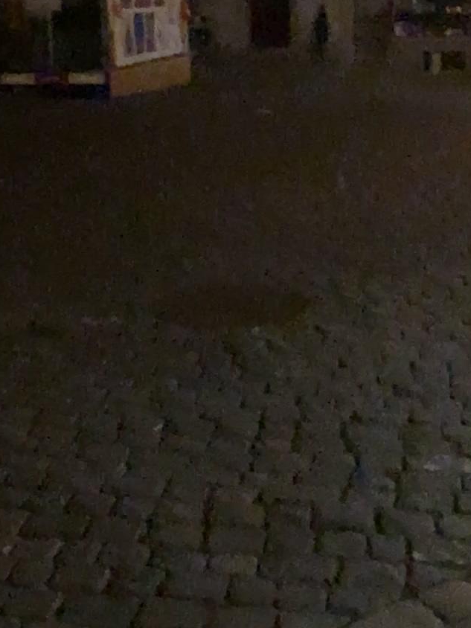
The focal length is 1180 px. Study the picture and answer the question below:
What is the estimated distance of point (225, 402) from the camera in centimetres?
406

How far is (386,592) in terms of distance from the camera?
2833 mm

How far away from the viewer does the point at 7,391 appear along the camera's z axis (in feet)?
13.7

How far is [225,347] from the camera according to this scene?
461cm

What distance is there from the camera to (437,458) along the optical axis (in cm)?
355

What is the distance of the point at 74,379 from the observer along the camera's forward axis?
4.29m

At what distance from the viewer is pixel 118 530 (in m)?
3.19
